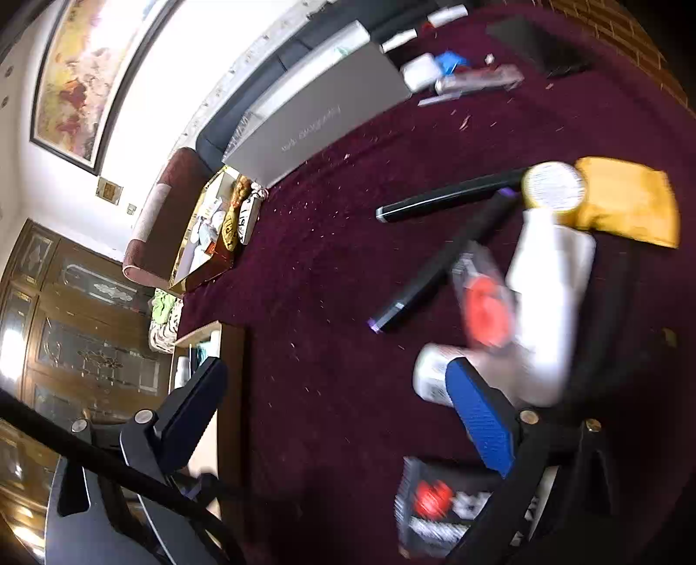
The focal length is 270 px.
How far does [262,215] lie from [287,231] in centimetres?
9.2

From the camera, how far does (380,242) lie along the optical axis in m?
0.23

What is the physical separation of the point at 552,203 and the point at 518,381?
0.10 metres

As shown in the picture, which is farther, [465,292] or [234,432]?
[234,432]

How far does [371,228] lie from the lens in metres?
0.24

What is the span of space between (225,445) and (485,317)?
0.29 meters

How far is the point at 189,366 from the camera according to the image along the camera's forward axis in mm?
361

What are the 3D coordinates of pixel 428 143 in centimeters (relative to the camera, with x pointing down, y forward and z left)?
(-14.2, 22.9, -9.4)

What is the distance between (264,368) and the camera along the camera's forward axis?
28.5 cm

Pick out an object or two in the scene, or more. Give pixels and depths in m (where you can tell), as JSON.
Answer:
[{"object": "small white bottle", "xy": [431, 374], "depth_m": 0.134}, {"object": "purple-tipped marker", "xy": [435, 270], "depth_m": 0.175}, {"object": "yellow packet", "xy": [627, 204]}, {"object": "white spray bottle", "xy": [548, 283]}]

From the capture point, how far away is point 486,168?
0.18 m

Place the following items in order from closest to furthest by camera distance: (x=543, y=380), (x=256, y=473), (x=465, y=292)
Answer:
1. (x=543, y=380)
2. (x=465, y=292)
3. (x=256, y=473)

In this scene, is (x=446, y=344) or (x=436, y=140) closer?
(x=446, y=344)

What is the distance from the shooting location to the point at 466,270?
0.15 m

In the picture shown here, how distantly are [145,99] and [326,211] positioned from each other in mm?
1843

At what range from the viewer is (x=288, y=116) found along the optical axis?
0.972 ft

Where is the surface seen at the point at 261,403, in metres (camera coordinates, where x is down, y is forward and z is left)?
(0.129, 0.269, 0.081)

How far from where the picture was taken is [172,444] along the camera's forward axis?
0.197ft
